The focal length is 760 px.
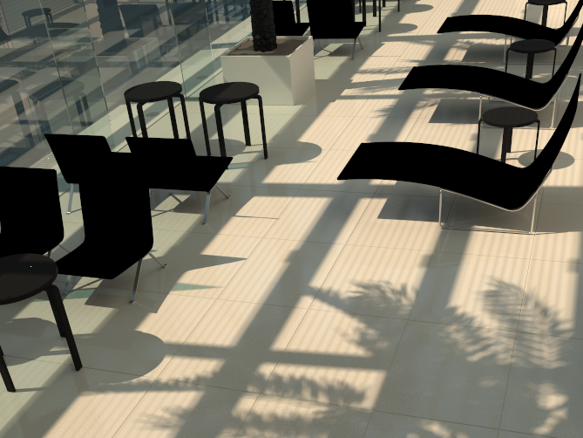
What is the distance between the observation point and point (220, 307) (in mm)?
6333

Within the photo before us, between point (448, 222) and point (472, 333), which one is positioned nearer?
point (472, 333)

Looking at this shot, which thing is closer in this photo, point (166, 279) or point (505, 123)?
point (166, 279)

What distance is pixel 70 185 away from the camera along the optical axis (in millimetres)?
8959

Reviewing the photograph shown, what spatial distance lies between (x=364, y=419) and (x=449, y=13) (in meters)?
11.3

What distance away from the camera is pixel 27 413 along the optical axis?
17.2ft

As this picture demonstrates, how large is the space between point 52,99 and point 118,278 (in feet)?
8.78

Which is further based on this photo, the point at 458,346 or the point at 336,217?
the point at 336,217

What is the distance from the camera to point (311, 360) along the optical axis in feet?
18.2

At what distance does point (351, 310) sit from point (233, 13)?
8131mm

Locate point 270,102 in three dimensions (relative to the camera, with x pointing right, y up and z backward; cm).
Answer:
(-29, 155, -1100)

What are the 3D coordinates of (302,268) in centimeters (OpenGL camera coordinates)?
(10, -44, -682)

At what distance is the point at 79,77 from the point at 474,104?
16.1 feet

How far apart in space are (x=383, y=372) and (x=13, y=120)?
4846 millimetres

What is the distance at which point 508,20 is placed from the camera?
39.9ft

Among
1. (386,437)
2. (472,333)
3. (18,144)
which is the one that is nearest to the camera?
(386,437)

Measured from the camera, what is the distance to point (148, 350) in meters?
5.84

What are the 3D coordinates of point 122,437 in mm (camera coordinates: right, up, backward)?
(-1140, -1448, -4924)

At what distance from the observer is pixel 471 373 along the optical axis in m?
5.25

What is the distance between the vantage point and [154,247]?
7.43 meters

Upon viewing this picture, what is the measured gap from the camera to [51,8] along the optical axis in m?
8.42

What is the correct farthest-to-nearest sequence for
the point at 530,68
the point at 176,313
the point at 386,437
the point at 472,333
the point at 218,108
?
1. the point at 530,68
2. the point at 218,108
3. the point at 176,313
4. the point at 472,333
5. the point at 386,437

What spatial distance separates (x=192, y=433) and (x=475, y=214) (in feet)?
12.6
